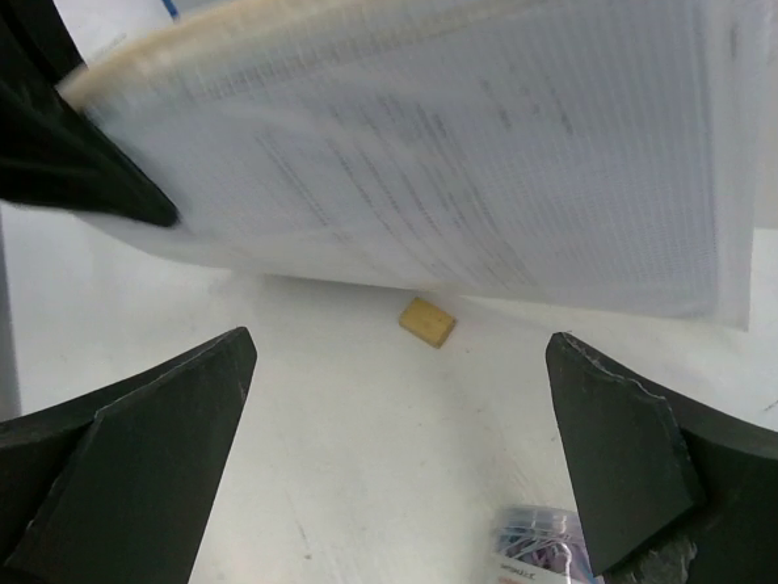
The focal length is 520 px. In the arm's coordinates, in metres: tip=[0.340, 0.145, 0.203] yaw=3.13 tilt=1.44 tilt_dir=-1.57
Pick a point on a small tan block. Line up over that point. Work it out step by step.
Small tan block: pixel (429, 320)
Spot straight below the gripper: (448, 478)
Gap right in the picture: about -0.008 m
Gap up in the picture: about 0.098 m
Picture right, in the arm's axes = (cos(yaw), sin(yaw)) = (cos(3.13), sin(3.13)) = (-1.000, 0.012)
Picture up, in the arm's axes = (-sin(yaw), cos(yaw)) = (-0.012, -1.000)
Move = gap right * picture right + gap up * picture up = -0.008 * (-1.000, 0.012) + 0.098 * (-0.012, -1.000) = (0.007, -0.098) m
New position = tip + move = (0.340, 0.145) + (0.007, -0.098) = (0.347, 0.047) m
Length of the move = sqrt(0.007^2 + (-0.098)^2) = 0.098 m
Lined up already (within 0.02 m)? 0.098 >= 0.02, so no
